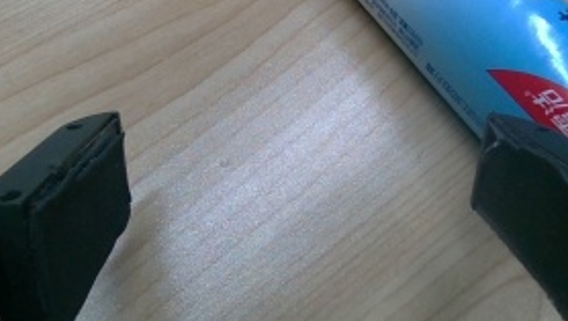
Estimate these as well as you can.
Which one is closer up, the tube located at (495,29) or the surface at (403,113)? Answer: tube located at (495,29)
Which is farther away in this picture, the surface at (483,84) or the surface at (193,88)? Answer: surface at (193,88)
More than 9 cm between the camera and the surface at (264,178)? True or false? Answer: True.
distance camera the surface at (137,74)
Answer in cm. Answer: 13.2
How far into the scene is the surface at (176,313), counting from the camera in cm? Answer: 10.7
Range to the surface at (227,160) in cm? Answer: 12.3
